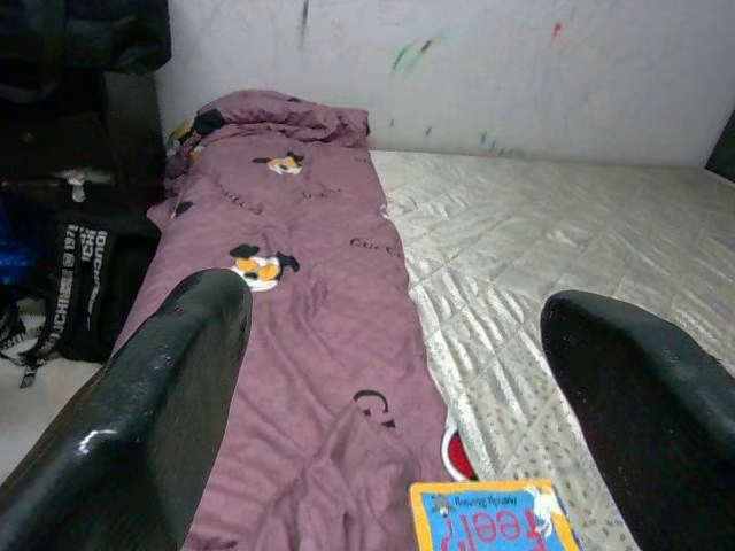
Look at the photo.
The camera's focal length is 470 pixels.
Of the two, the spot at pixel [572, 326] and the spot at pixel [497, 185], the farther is the spot at pixel [497, 185].
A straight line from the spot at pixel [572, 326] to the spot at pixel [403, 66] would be 1.38 meters long.
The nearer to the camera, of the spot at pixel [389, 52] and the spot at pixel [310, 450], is the spot at pixel [310, 450].
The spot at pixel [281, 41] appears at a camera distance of 1.25 meters.
